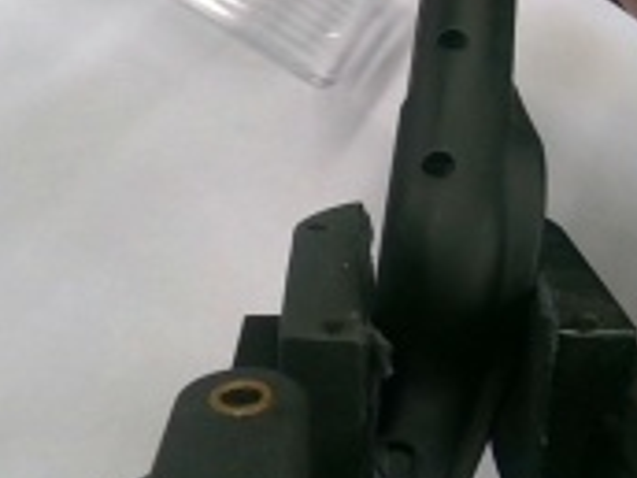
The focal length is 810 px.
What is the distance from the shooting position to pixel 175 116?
30.8 cm

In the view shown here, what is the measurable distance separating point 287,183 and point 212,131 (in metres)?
0.034

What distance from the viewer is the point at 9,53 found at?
293 mm

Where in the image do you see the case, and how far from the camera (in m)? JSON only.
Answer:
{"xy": [461, 190], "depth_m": 0.083}

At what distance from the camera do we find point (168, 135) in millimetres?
301

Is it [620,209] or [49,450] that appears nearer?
[49,450]

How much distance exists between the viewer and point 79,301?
0.815 ft

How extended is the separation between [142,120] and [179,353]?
95 millimetres

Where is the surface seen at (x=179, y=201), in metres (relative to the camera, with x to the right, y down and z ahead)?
(-0.049, -0.013, 0.286)

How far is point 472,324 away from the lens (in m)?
0.083

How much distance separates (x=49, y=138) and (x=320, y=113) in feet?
0.372

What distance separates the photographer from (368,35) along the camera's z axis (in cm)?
38.7

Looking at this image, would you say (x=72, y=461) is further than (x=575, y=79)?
No

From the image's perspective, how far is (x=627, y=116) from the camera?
441 mm

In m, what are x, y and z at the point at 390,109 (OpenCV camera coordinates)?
(0.033, -0.058, 0.361)

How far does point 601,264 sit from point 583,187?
0.046 meters

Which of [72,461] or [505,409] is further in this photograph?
[72,461]

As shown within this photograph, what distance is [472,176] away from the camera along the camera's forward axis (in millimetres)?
84
